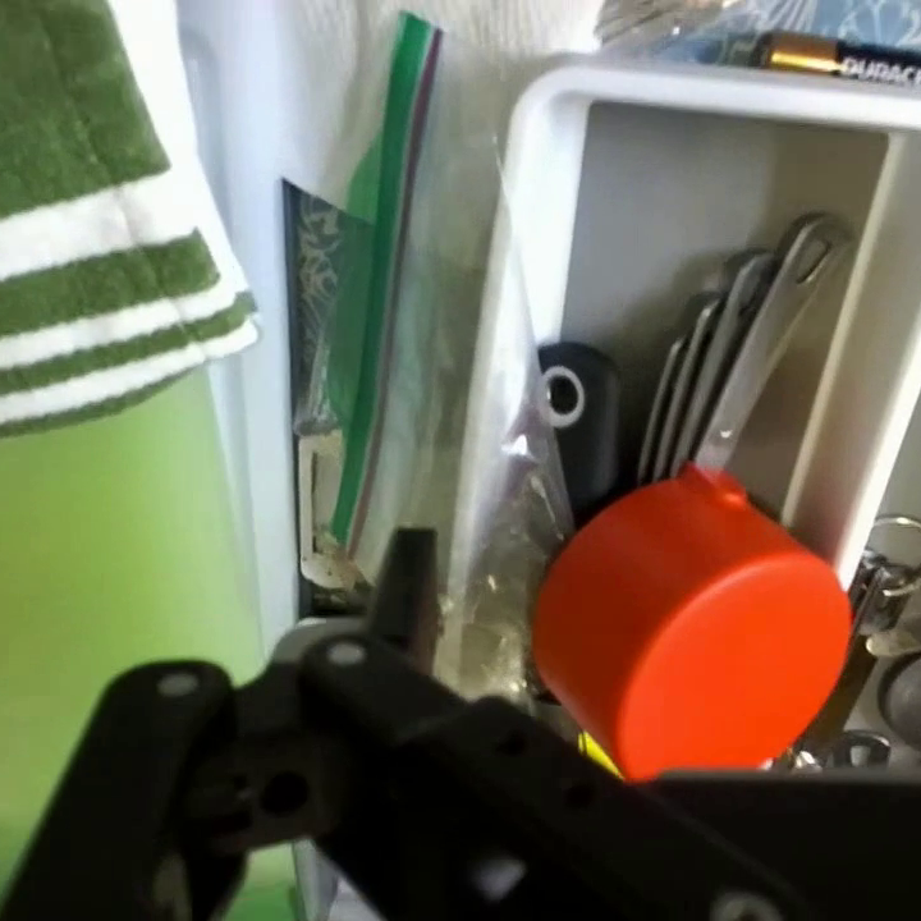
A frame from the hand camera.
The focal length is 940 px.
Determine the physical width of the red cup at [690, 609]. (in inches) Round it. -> ~4 in
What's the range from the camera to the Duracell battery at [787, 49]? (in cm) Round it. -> ~24 cm
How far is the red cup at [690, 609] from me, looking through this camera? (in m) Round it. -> ~0.25 m
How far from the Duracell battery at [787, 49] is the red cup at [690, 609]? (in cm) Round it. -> ~15 cm
